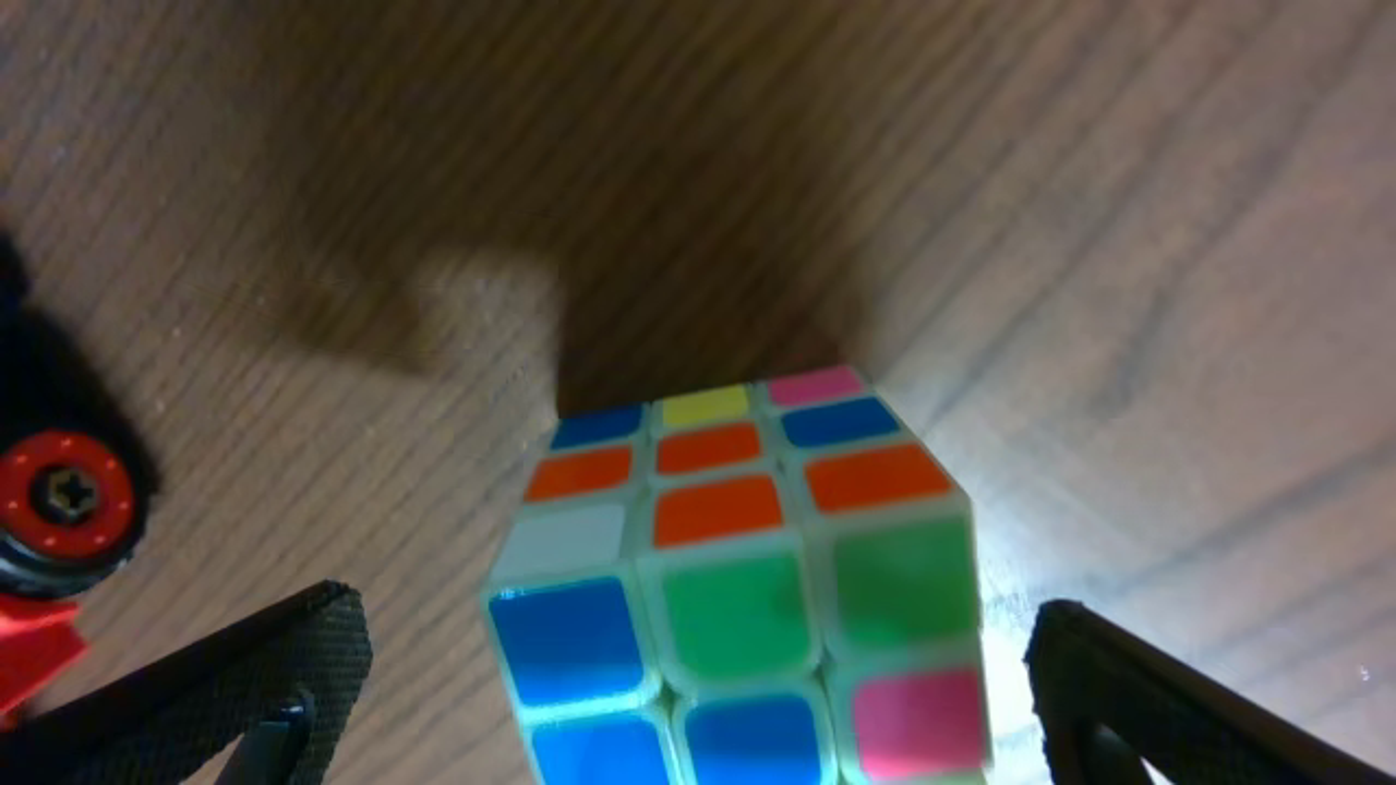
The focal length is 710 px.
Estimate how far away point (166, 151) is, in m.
0.119
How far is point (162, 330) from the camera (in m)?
0.128
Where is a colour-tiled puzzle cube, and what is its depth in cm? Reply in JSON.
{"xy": [729, 598], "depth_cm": 7.9}
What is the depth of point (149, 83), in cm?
11.6
